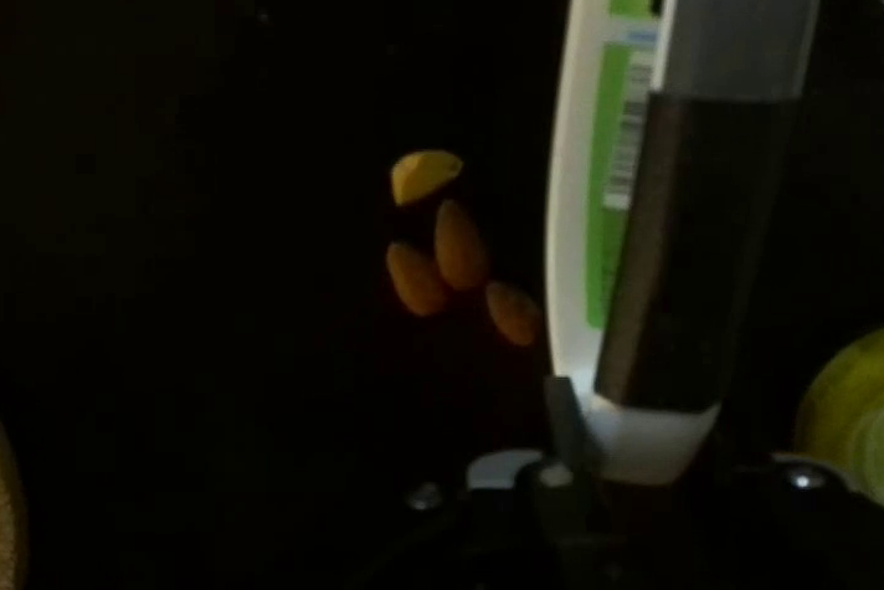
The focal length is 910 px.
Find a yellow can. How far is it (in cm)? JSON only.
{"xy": [869, 406], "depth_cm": 19.5}
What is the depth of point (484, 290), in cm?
21.1
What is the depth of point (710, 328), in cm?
12.4
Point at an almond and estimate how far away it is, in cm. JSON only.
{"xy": [411, 270], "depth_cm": 20.6}
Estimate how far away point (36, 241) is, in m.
0.20
